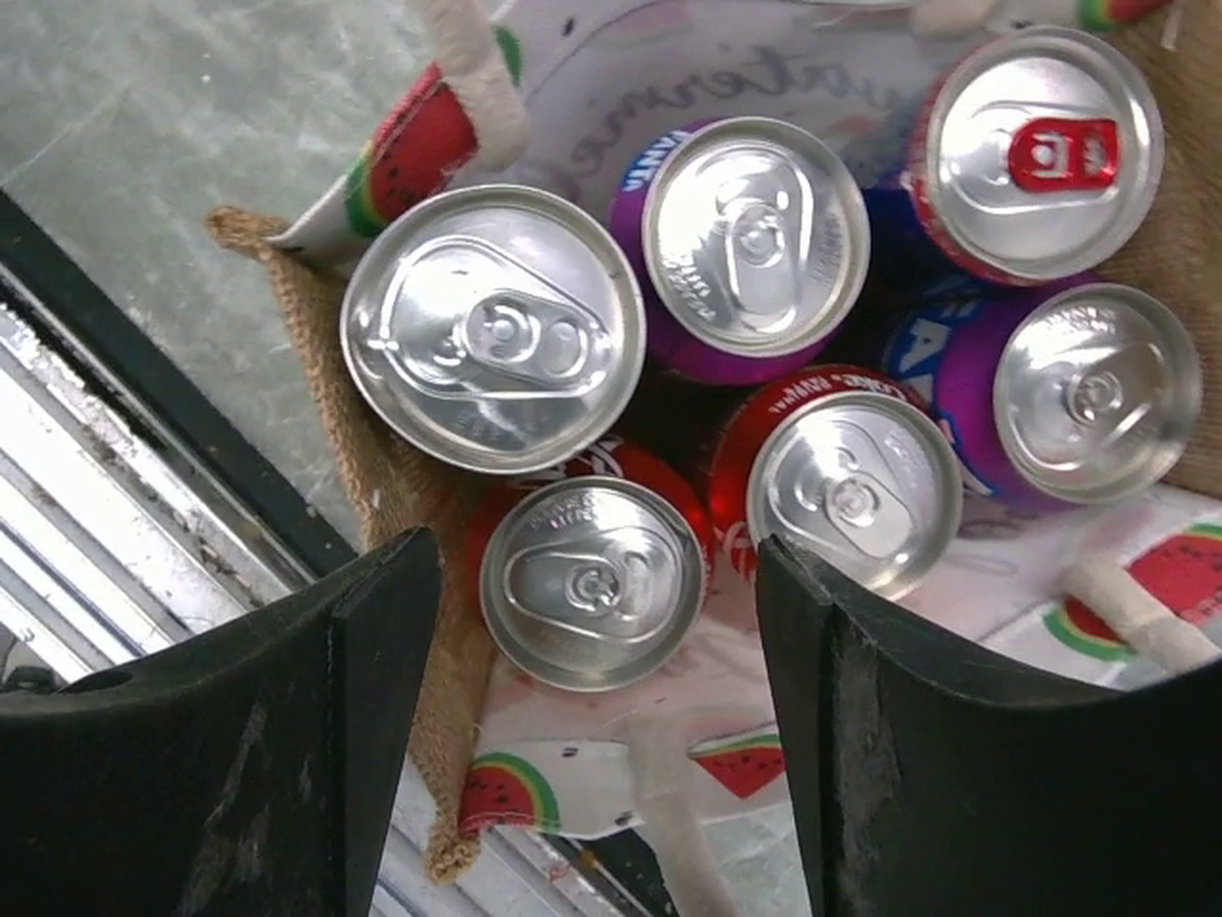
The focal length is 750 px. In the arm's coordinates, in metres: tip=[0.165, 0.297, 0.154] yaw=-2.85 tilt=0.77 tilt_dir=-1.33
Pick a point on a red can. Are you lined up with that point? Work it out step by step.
Red can: at (592, 583)
Where the gripper would land if lowered vertically: (606, 511)
Gap right in the image ≈ -0.003 m
Gap up in the image ≈ -0.017 m
Image right, in the arm's axes = (cos(yaw), sin(yaw)) = (cos(-2.85), sin(-2.85)) = (-0.958, -0.287)
Image up, in the arm's axes = (-sin(yaw), cos(yaw)) = (0.287, -0.958)
Move = gap right · image right + gap up · image up = -0.003 · (-0.958, -0.287) + (-0.017) · (0.287, -0.958) = (-0.002, 0.017) m
Goal = tip + move = (0.165, 0.297) + (-0.002, 0.017) = (0.163, 0.314) m
Distance to move = √((-0.002)² + 0.017²) = 0.017 m
Lined up (within 0.02 m)? 0.017 < 0.02, so yes
